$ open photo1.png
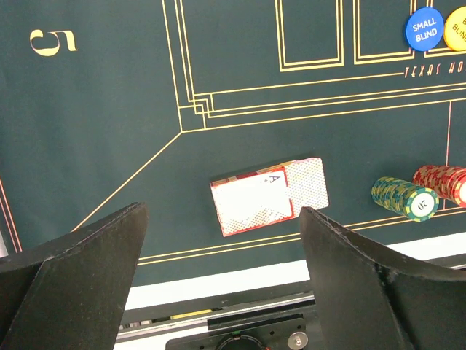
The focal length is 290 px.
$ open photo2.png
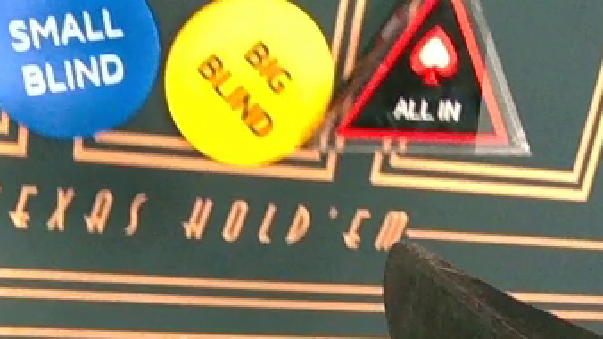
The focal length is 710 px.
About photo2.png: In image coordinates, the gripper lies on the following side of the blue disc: right.
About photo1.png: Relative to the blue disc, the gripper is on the left.
